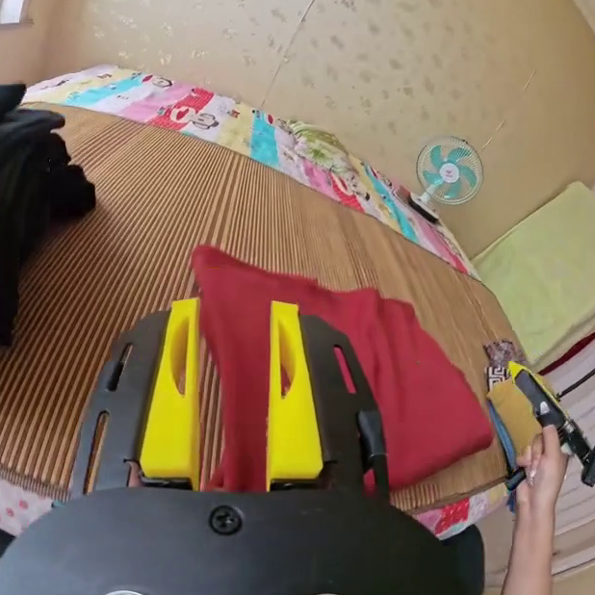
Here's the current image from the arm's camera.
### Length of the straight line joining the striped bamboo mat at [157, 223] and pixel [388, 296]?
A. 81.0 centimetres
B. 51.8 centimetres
B

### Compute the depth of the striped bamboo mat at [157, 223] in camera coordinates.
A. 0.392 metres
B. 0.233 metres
A

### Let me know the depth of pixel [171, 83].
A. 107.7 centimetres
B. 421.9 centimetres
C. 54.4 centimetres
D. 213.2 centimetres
A

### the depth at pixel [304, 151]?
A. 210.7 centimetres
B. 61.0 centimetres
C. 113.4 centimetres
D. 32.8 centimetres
C

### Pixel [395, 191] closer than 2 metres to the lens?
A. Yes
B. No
A

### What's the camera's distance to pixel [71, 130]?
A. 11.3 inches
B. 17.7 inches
B

